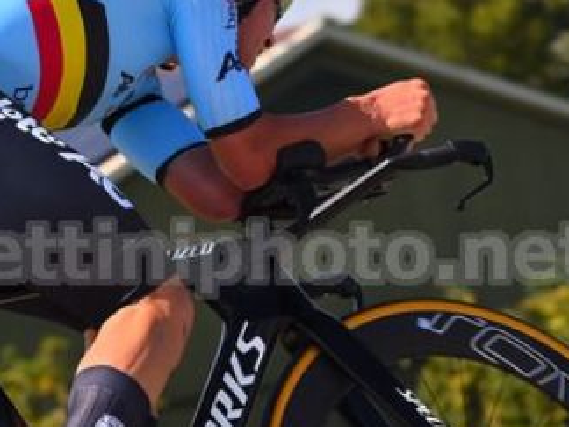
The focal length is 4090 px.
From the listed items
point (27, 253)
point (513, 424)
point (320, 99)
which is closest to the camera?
point (27, 253)

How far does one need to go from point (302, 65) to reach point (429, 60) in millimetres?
2635

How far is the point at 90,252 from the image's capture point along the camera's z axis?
796cm

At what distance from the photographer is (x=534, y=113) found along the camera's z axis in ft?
117

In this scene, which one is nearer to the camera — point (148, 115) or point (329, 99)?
point (148, 115)

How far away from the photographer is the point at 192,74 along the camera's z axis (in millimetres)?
8252

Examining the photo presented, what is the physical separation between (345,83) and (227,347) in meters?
23.4

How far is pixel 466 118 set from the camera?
34.1 m

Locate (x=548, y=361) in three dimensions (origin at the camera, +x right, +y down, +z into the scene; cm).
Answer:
(59, 33, 917)

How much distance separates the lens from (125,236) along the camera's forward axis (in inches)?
315

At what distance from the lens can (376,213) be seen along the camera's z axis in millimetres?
31961

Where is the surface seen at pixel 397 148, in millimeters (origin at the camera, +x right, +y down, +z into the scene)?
(244, -140, 8809)

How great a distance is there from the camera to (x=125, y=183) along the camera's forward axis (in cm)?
2720

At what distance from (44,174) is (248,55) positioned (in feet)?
3.65

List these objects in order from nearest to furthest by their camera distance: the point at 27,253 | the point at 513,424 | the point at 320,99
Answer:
the point at 27,253
the point at 513,424
the point at 320,99

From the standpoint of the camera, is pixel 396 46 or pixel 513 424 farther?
pixel 396 46

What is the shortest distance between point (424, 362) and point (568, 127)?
88.9ft

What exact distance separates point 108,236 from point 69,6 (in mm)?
502

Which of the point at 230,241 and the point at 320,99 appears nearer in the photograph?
the point at 230,241

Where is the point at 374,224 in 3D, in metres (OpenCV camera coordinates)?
(0.70, 0.08, 31.73)

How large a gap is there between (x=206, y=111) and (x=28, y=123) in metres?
0.48

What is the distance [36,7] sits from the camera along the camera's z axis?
26.5ft

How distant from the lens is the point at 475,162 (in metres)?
8.64
